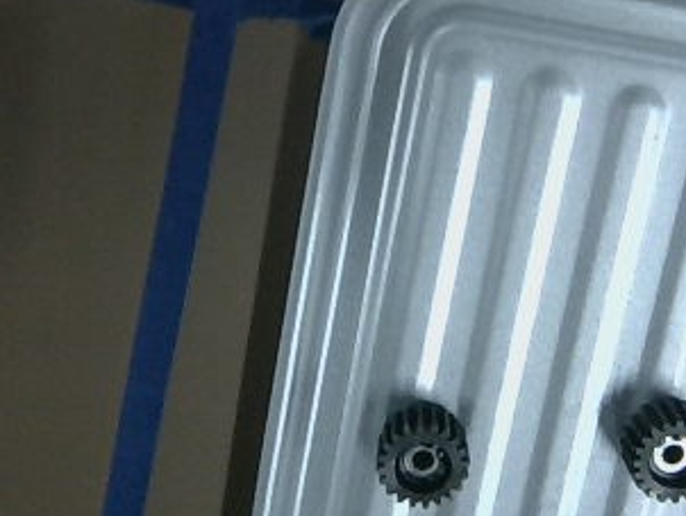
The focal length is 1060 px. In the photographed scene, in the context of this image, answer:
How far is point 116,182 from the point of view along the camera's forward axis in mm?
247

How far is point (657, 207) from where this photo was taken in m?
0.236

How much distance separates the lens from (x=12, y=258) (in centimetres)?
25.3

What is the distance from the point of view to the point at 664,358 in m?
0.245

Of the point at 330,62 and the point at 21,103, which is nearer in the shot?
the point at 330,62

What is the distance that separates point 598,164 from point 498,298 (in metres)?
0.039

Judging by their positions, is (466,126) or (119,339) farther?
(119,339)

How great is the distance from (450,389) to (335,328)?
0.031m

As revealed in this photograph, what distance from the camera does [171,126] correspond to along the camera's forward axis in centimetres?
24.2

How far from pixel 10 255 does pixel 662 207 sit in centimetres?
15.1

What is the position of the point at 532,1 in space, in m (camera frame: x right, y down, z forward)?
(0.041, -0.056, 0.226)

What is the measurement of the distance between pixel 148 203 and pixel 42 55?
0.040 m

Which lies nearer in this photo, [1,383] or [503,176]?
[503,176]

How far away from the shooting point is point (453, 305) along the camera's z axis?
0.246m

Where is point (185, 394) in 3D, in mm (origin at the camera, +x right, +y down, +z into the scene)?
(-38, 33, 258)

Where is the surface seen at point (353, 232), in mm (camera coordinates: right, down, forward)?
(2, -6, 242)

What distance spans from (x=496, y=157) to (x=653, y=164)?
35 millimetres

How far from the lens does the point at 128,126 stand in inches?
9.56

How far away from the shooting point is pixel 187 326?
254mm

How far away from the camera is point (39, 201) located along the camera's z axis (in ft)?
0.818
